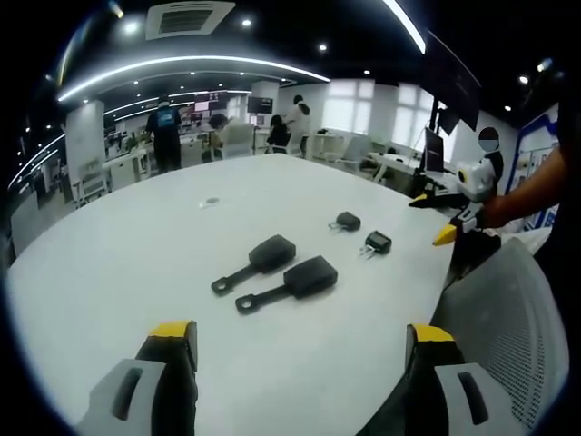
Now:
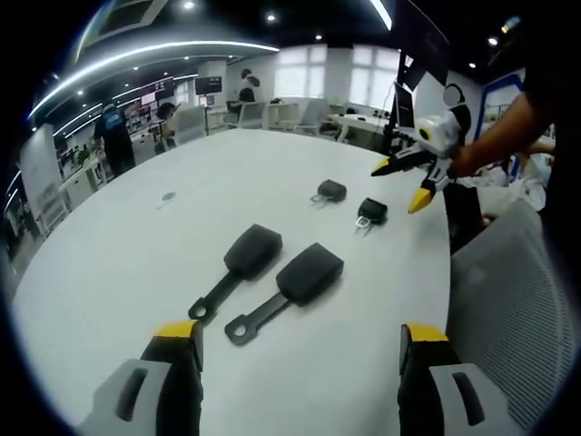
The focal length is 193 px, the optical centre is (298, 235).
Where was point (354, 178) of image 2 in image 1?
[373, 214]
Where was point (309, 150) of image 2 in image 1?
[340, 184]
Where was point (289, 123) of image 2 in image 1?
[332, 156]
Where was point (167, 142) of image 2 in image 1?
[214, 152]
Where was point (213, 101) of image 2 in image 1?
[263, 121]
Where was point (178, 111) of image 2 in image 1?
[229, 125]
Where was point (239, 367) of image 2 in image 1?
[237, 329]
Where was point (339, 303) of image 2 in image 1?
[328, 304]
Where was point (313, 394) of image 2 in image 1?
[286, 363]
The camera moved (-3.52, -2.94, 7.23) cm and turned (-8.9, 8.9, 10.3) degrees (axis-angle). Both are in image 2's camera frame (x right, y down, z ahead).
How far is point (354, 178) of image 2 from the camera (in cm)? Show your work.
In image 1: (373, 214)
Lens distortion: small
Without the rotation = (373, 214) rotated by (8.9, -8.9, -10.3) degrees = (335, 174)
Shift in x = 335 − 354 = -19 px
Pixels from centre = 335 − 298 = 37 px
Depth = (focal length × move right − pixels from centre × move ahead) / shift = (193 × (-3.52) − 37 × 7.23) / (-19) = (-679.36 − 267.51) / (-19) = -946.87 / (-19) = 49.8 cm
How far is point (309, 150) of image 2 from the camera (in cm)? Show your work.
In image 1: (340, 184)
Lens distortion: too large to triangulate
Depth by eye ≈ 68.5 cm
